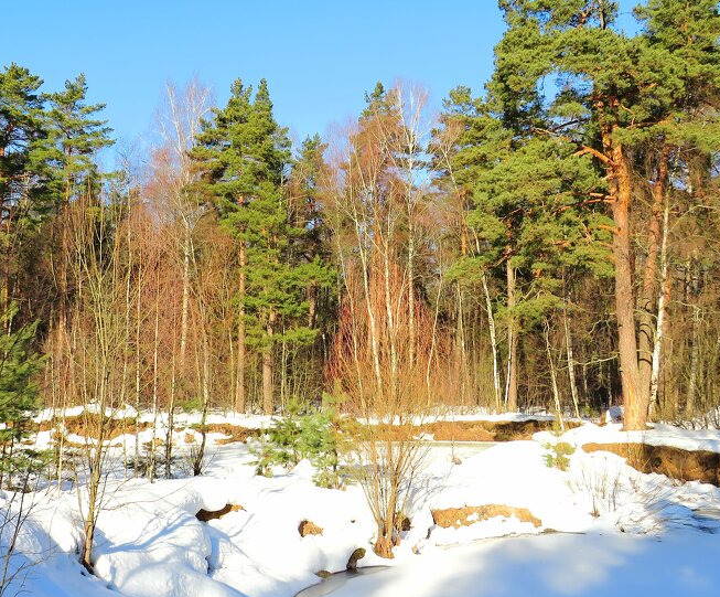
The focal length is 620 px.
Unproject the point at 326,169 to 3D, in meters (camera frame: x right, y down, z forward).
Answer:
(-1.37, -5.40, 25.98)

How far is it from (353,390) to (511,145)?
13.8 meters

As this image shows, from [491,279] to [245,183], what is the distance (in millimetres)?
10792

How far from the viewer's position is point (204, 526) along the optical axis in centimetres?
880

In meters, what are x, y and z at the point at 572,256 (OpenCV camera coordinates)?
(5.34, -1.05, 15.43)

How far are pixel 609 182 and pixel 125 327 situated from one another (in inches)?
469

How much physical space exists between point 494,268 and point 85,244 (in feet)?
57.9

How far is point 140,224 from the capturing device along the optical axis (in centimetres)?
1055

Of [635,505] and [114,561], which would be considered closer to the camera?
[114,561]

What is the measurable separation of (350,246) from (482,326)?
24.3ft

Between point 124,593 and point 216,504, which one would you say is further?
point 216,504

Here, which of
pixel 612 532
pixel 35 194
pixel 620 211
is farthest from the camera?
pixel 35 194

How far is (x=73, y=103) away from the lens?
25.1 m

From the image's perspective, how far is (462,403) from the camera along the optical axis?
19628mm

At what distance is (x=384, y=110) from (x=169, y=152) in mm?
8841

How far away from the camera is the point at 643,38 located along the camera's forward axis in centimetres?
1433

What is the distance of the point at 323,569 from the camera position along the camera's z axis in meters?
8.69

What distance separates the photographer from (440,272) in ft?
90.6

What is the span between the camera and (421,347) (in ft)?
30.1

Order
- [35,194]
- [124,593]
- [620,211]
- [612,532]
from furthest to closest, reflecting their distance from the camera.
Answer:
[35,194] > [620,211] > [612,532] > [124,593]

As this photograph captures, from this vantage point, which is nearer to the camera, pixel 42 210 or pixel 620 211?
pixel 620 211

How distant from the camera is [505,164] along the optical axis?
48.9 ft

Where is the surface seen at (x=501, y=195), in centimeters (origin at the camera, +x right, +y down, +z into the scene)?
(333, -241, 1452)
